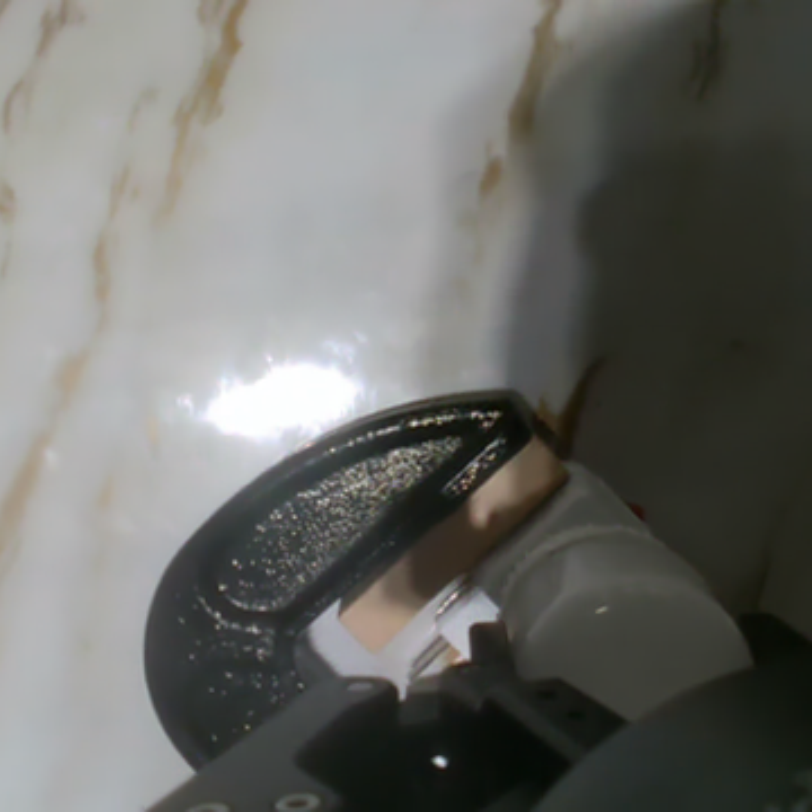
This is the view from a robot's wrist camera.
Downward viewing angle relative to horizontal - 87 degrees
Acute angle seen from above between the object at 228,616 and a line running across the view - 45 degrees
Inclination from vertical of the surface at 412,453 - 84 degrees
